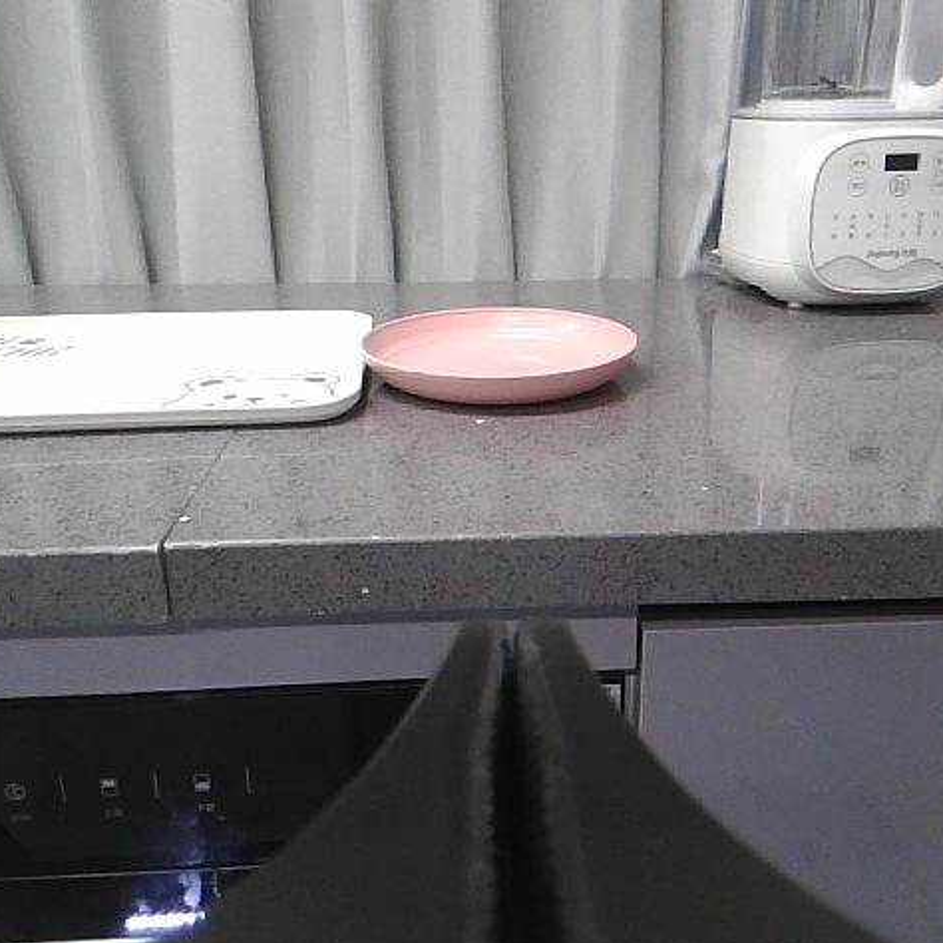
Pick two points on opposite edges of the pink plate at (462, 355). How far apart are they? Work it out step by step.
Physical size ≈ 19.0 cm
Endpoints: (365, 355), (631, 355)
Size in pixels = 631 − 365 = 266 px
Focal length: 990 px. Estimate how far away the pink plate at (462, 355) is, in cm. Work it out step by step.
Depth = focal length × physical size / size in pixels = 990 × 19.0 / 266 = 70.7 cm
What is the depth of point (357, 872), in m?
0.068
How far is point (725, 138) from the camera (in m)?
1.040
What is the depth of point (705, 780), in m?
0.544
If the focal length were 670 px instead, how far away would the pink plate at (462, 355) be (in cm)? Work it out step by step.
Depth = focal length × physical size / size in pixels = 670 × 19.0 / 266 = 47.9 cm
